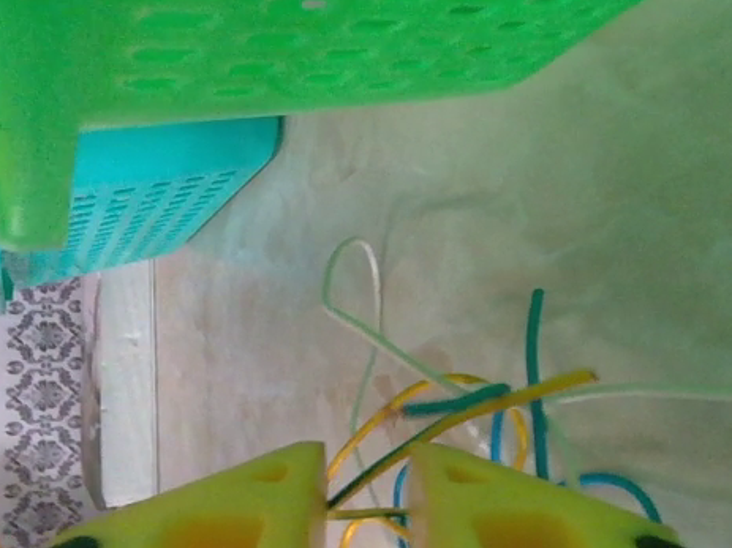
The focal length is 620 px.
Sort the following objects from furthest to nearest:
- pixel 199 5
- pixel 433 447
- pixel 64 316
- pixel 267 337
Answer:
1. pixel 64 316
2. pixel 267 337
3. pixel 433 447
4. pixel 199 5

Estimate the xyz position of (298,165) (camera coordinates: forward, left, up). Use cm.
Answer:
(23.7, 2.6, 4.2)

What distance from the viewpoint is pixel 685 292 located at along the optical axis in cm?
10.0

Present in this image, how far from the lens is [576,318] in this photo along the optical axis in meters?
0.120

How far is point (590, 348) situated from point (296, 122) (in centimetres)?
15.7

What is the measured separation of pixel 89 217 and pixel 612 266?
20.5 centimetres

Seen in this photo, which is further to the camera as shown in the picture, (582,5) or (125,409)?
(125,409)

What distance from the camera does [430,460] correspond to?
0.275 ft

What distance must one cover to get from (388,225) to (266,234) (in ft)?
0.333

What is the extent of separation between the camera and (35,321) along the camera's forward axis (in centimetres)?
63.7

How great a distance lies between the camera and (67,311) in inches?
25.65

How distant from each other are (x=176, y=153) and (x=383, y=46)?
148 mm

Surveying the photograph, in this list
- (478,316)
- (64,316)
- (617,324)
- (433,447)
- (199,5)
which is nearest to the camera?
(199,5)

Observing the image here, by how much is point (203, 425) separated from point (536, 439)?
274mm

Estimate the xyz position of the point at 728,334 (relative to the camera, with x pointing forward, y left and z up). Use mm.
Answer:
(94, -55, -9)

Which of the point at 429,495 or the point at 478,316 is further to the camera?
the point at 478,316

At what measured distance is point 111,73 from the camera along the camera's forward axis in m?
0.071

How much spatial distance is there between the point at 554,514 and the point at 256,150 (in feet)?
0.654

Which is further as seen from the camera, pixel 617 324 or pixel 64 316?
pixel 64 316

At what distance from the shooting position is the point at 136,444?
1.527ft

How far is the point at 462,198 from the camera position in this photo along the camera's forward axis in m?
0.151

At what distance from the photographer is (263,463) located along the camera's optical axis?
0.274 feet

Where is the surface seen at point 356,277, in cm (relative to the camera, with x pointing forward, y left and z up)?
(19.7, 0.3, -0.1)
